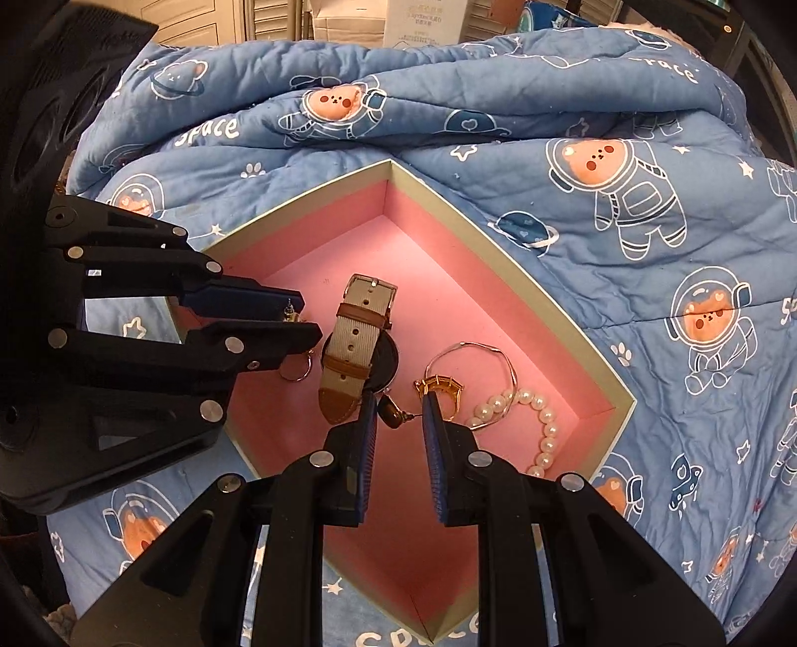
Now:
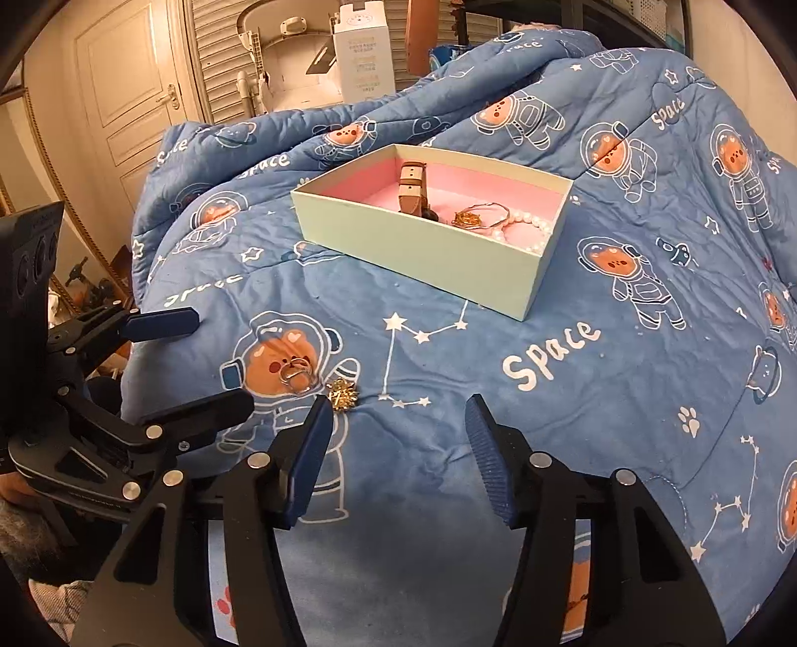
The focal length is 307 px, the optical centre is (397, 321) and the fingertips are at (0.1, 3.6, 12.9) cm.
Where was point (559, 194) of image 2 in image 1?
[603, 401]
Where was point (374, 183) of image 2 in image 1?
[336, 225]
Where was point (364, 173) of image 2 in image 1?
[322, 211]
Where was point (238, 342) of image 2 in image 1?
[113, 492]
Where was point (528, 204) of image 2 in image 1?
[551, 379]
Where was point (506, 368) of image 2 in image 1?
[360, 640]
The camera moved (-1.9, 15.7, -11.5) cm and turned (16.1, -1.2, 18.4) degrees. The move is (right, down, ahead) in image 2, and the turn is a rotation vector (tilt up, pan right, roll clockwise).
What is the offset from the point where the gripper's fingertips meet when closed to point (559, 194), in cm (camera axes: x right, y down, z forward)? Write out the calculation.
Match in image 1: (603, 401)
Lens distortion: too large to triangulate
Depth by eye ≈ 23.7 cm
Right of the camera ≈ 14.9 cm
Down from the camera ≈ -11.6 cm
From the fingertips = (right, down, depth) − fingertips = (14.9, -11.6, 23.7) − (0.1, 3.6, 12.9) = (14.8, -15.2, 10.8) cm
Between the fingers? no
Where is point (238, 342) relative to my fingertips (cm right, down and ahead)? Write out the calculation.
Match in image 1: (113, 492)
Lens distortion: too large to triangulate
Depth by eye ≈ 17.7 cm
Right of the camera ≈ -10.2 cm
Down from the camera ≈ 1.4 cm
From the fingertips = (right, down, depth) − fingertips = (-10.2, 1.4, 17.7) − (0.1, 3.6, 12.9) = (-10.3, -2.2, 4.8) cm
Between the fingers? no
